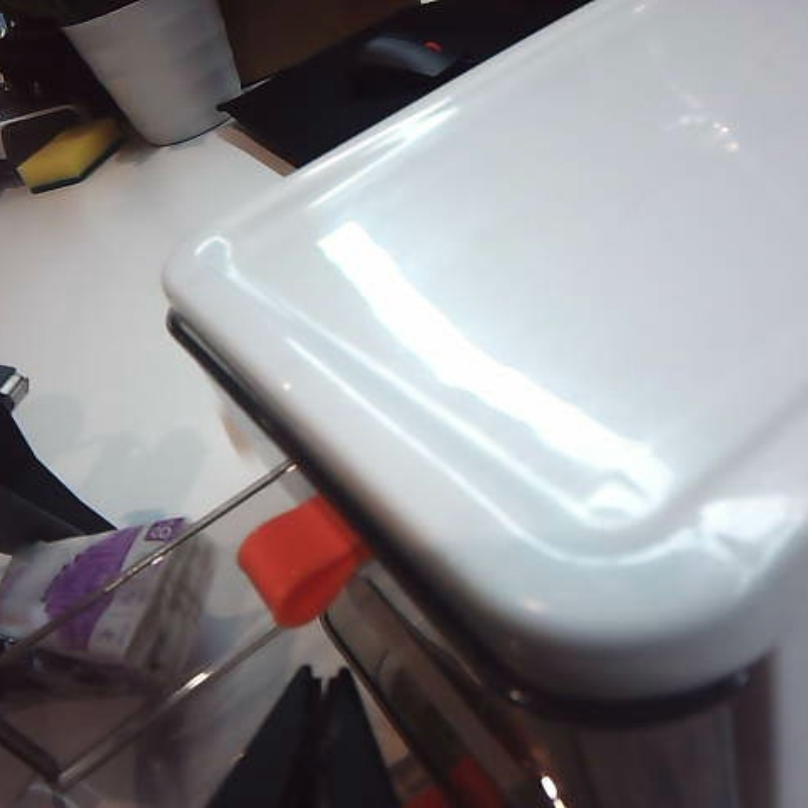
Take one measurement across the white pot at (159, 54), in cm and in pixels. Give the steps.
Actual size ≈ 12.9 cm
Opposite edges: (108, 89), (228, 45)
Apparent size = √((228 − 108)² + (89 − 45)²) = 128 px
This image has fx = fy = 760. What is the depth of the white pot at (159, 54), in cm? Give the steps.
Distance = focal length × actual size ÷ apparent size = 760 × 12.9 ÷ 128 = 76.6 cm
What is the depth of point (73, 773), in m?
0.257
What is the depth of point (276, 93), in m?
0.729
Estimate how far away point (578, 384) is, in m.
0.087
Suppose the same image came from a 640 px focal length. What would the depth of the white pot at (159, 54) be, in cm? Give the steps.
Distance = focal length × actual size ÷ apparent size = 640 × 12.9 ÷ 128 = 64.5 cm
